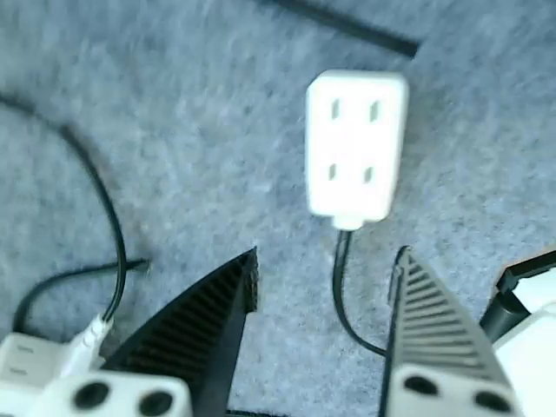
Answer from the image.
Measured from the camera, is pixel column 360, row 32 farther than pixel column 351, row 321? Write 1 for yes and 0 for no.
0

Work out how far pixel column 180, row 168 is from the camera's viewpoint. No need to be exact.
148 millimeters

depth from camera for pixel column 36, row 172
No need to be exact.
142 millimeters

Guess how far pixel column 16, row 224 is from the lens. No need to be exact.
153 millimeters

